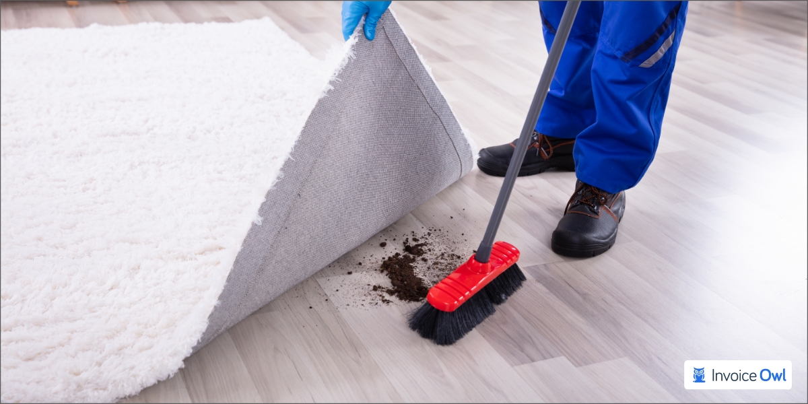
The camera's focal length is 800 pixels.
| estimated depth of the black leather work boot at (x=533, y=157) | 251cm |
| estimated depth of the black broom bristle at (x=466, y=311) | 182cm |
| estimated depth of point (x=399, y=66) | 198cm |
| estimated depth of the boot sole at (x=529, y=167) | 250cm |
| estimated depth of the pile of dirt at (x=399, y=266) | 201cm |
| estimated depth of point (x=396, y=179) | 205cm |
